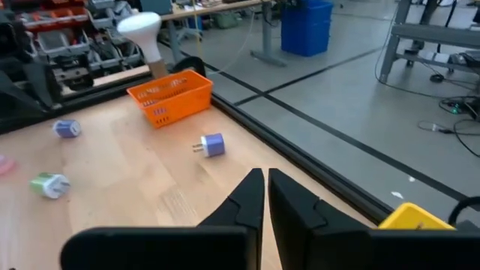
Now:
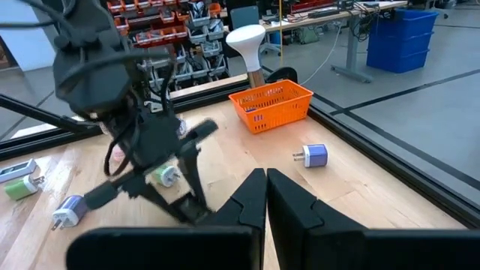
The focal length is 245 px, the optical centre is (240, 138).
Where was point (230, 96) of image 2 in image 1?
[128, 90]
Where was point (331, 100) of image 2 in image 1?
[252, 85]
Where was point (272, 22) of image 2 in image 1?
[185, 7]
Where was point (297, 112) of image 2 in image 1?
[199, 103]
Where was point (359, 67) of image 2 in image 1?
[274, 52]
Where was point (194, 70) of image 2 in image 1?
[103, 59]
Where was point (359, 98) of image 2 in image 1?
[276, 81]
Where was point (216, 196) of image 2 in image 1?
[111, 201]
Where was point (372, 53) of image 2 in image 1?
[284, 38]
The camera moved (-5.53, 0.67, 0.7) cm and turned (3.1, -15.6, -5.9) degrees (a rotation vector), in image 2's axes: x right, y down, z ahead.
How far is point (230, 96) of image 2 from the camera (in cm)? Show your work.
In image 1: (128, 90)
Lens distortion: small
With the camera's turn undone = (128, 90) rotated by (-3.1, 15.6, 5.9) degrees = (206, 100)
Parallax in x = 206 - 230 = -24 px
Pixels from centre = 206 - 240 = -34 px
Depth = (focal length × move right - pixels from centre × move ahead) / parallax = (245 × (-5.53) - (-34) × 0.7) / (-24) = (-1354.85 - (-23.8)) / (-24) = -1331.05 / (-24) = 55.5 cm
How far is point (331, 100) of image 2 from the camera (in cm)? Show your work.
In image 1: (252, 85)
Lens distortion: small
With the camera's turn undone = (252, 85) rotated by (-3.1, 15.6, 5.9) degrees = (326, 101)
Parallax in x = 326 - 331 = -5 px, too small to triangulate
Depth by eye ≈ 239.9 cm
